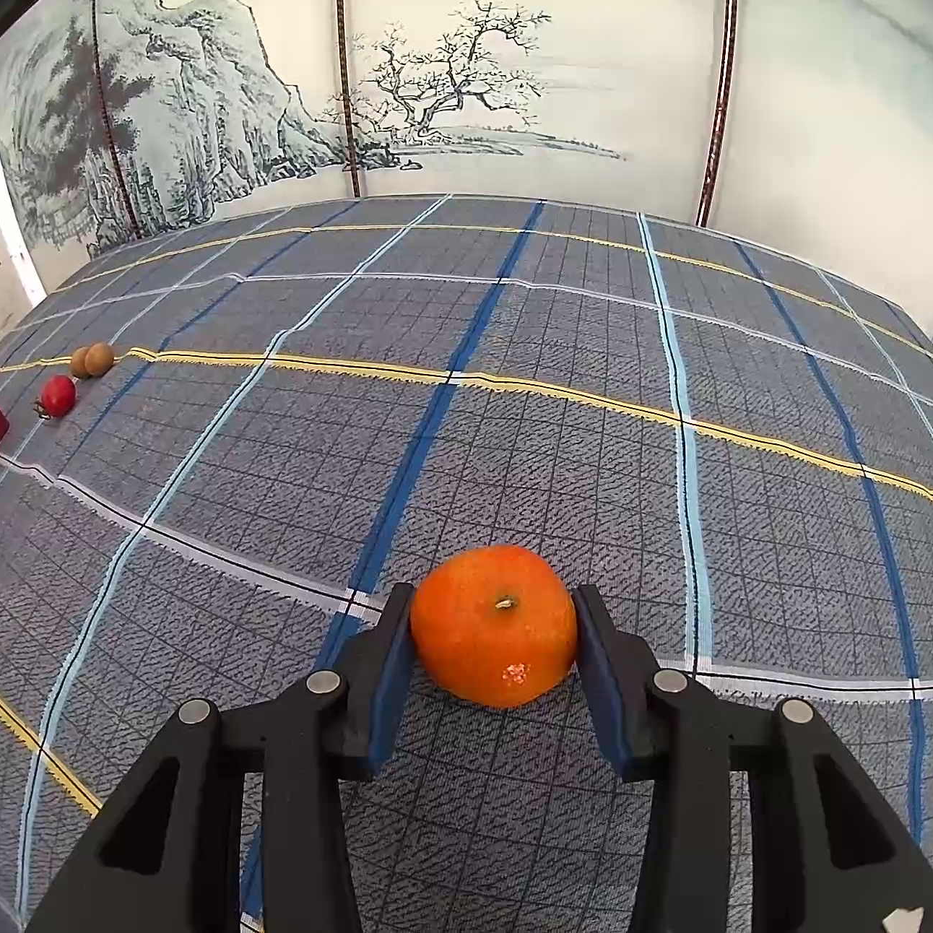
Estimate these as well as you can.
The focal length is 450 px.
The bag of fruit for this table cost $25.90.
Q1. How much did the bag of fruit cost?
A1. The bag of fruit cost $25.90.

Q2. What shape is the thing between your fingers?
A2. It is round and slightly flattened.

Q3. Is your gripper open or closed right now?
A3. My gripper is closed around a piece of fruit.

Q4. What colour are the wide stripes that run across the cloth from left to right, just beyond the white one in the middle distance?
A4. Yellow

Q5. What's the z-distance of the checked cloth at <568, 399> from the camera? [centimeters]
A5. 18.7 cm

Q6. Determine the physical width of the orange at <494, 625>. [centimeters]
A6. 3.8 cm

